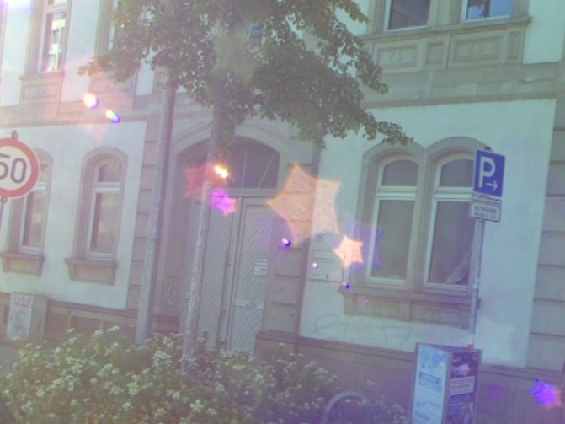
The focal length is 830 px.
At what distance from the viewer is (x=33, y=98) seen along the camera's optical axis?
18896 millimetres

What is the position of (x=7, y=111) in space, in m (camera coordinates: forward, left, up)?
(19.51, 5.81, 1.98)

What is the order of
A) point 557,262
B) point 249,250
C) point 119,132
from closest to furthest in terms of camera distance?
point 557,262 < point 249,250 < point 119,132

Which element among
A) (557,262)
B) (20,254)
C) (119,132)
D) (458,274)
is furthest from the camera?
(20,254)

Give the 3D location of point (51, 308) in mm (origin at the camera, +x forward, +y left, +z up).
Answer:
(17433, 4557, -1894)

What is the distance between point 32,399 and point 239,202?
7.32 metres

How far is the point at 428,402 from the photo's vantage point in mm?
8003

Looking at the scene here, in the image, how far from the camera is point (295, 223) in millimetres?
13280

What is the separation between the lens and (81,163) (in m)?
17.5

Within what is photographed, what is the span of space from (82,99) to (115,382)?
1105 centimetres

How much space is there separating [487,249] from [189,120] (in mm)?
6641

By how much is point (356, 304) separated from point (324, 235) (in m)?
1.25

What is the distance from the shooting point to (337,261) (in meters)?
12.8

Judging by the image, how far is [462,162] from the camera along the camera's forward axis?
38.3ft

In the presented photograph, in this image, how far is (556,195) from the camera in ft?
33.6

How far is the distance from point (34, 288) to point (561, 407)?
1189 centimetres

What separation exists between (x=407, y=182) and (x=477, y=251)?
1.70m

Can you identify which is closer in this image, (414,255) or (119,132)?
(414,255)

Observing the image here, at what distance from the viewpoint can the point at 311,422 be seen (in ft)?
24.2

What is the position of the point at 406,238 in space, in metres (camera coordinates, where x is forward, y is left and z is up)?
(12.10, -1.82, -0.36)

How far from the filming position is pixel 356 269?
12.4 metres

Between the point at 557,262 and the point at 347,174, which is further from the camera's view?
the point at 347,174

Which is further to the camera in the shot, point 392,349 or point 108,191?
point 108,191
